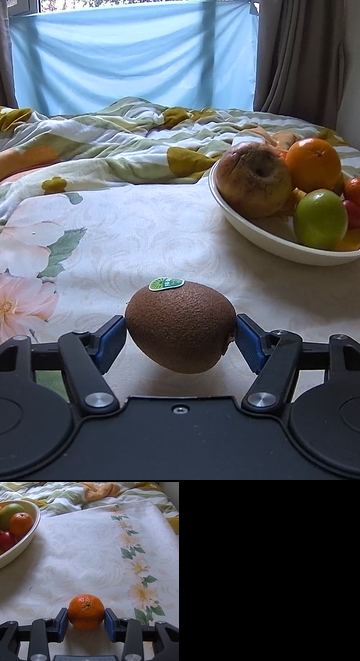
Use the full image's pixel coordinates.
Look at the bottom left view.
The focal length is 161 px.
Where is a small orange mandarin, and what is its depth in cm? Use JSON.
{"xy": [86, 611], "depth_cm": 12.5}
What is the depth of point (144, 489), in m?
0.798
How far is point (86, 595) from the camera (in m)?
0.136
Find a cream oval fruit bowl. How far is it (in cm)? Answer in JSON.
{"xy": [5, 562], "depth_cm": 19.2}
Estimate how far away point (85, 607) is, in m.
0.126
